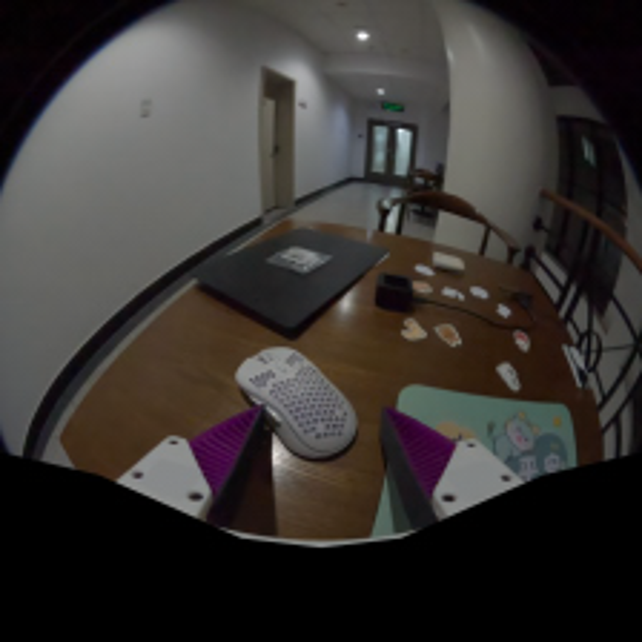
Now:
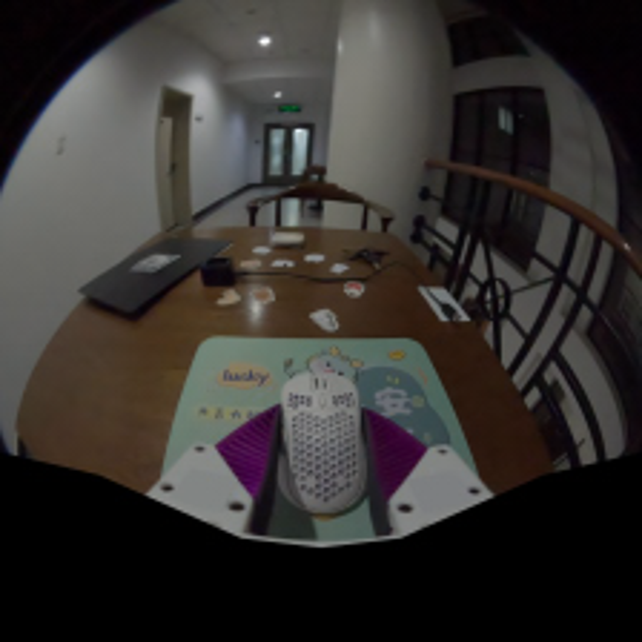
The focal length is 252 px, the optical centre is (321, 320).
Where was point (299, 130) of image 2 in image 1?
[402, 130]
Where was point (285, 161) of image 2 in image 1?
[388, 160]
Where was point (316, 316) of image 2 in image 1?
[501, 370]
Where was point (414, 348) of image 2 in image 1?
[565, 414]
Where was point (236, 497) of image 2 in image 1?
on the gripper
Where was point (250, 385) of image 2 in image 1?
hidden
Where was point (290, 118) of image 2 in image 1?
[394, 117]
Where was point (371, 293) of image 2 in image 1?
[535, 348]
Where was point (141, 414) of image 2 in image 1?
[333, 482]
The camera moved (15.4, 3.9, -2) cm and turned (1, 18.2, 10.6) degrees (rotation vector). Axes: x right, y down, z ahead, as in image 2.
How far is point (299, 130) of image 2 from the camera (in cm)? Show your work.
In image 1: (402, 130)
Lens distortion: too large to triangulate
Estimated depth ≈ 525.7 cm
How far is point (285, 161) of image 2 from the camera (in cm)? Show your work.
In image 1: (388, 160)
Lens distortion: too large to triangulate
Estimated depth ≈ 577.7 cm
